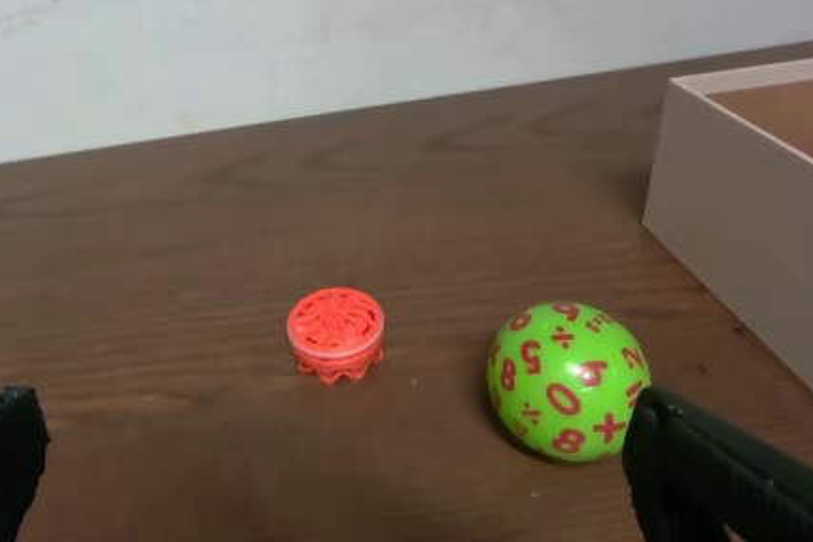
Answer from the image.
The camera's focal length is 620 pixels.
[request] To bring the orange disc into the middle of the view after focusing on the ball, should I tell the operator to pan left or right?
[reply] left
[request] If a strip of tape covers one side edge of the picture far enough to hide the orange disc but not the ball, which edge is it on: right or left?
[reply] left
